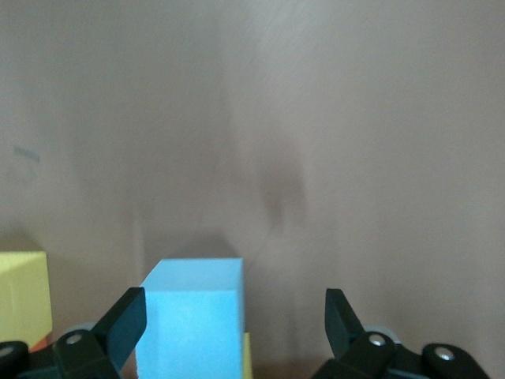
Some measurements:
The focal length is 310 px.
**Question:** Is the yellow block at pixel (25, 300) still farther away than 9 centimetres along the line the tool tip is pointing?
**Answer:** Nope

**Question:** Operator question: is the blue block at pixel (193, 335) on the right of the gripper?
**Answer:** Nope

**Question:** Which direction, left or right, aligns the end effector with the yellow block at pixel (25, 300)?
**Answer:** Left!

